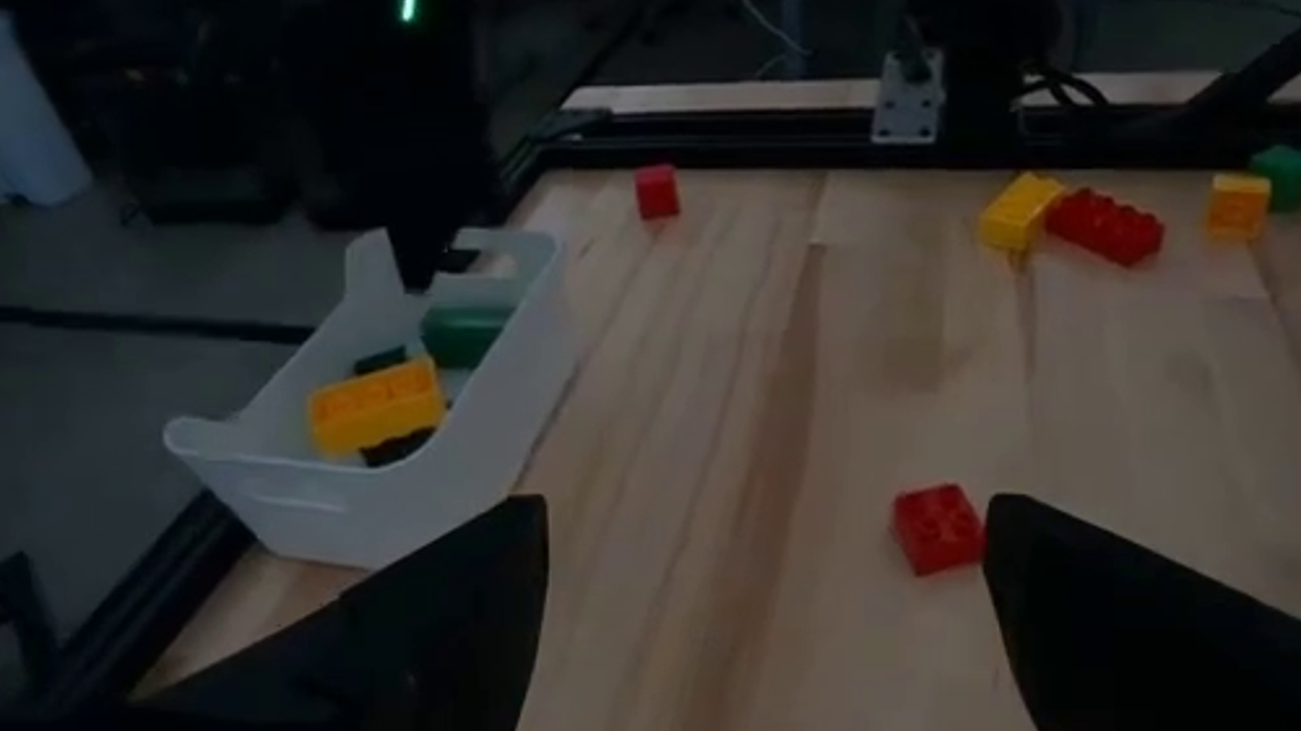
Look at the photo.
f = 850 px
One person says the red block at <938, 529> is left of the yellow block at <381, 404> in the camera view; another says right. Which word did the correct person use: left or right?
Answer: right
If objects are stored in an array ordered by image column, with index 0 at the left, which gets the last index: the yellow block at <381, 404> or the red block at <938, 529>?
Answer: the red block
